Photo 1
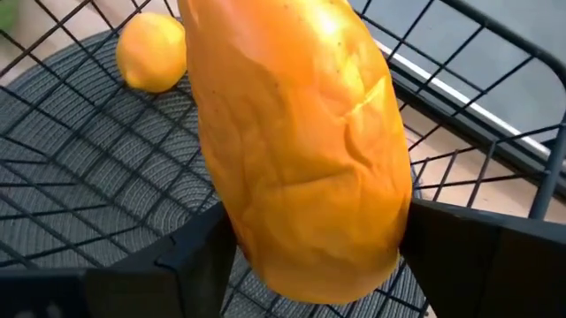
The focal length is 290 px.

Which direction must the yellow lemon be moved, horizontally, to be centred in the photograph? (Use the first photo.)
right
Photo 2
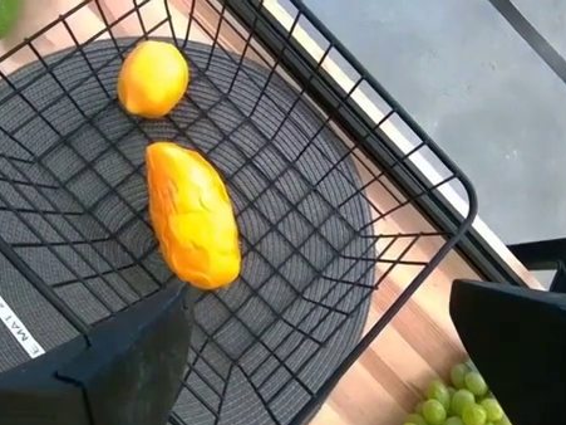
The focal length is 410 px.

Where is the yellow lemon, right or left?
left
